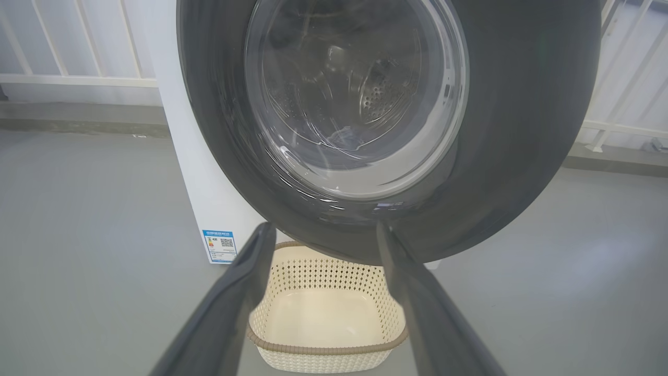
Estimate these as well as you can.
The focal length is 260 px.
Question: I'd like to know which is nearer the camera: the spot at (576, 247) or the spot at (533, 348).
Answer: The spot at (533, 348)

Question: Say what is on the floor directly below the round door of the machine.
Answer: A cream basket with a brown rim

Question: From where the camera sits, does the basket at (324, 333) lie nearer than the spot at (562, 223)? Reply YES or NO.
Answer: YES

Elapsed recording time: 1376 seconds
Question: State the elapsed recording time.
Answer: 1376 seconds

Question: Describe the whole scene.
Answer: A white front-loading washing machine with a dark round door stands on a smooth grey floor, with a perforated cream basket in front of it. Two dark gripper fingers reach in from the bottom of the view. White railings run along the background on both sides.

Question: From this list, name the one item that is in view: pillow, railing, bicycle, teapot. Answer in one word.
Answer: Railing

